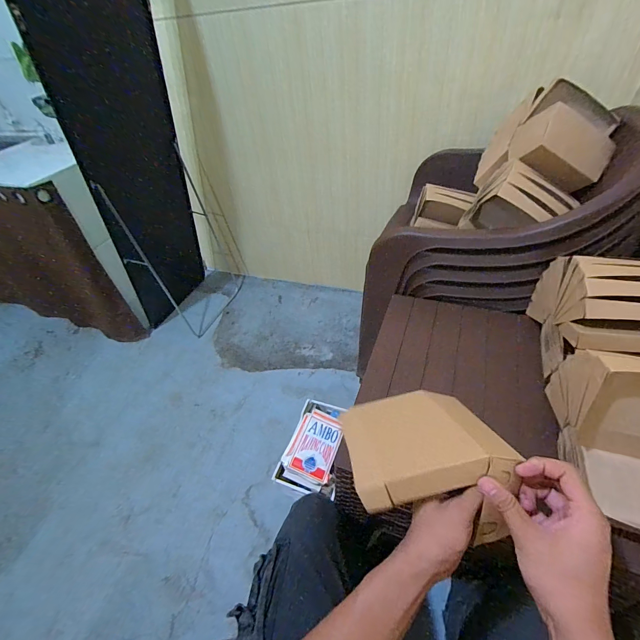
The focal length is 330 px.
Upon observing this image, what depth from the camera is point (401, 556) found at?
0.337 meters

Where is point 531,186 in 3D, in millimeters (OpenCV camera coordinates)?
(445, -280, 695)

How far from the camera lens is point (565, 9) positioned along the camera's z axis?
34.49 inches

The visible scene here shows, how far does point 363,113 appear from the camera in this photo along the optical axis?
1.213m

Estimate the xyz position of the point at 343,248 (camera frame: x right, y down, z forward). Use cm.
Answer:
(11.7, -36.0, 166.5)

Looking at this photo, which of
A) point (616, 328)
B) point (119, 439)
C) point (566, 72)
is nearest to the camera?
point (616, 328)

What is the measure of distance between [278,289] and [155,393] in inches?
31.92

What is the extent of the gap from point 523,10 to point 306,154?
0.817m

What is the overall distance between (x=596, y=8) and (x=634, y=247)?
693 mm

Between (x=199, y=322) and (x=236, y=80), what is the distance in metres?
1.071

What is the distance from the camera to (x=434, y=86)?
107.6 centimetres

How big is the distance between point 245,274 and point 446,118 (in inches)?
50.21

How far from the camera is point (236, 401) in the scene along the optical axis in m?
1.334

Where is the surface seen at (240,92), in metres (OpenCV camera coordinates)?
(-0.325, -0.924, 1.340)

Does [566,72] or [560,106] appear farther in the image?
[566,72]

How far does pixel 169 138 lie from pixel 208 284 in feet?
2.521

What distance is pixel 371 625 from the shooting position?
31.6cm

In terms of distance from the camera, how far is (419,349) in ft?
2.285

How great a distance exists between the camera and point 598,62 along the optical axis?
0.917m

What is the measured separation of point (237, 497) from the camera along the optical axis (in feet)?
3.492

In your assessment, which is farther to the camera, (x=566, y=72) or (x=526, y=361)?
(x=566, y=72)

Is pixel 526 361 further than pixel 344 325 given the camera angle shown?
No

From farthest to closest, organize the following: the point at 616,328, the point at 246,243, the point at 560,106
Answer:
the point at 246,243
the point at 560,106
the point at 616,328
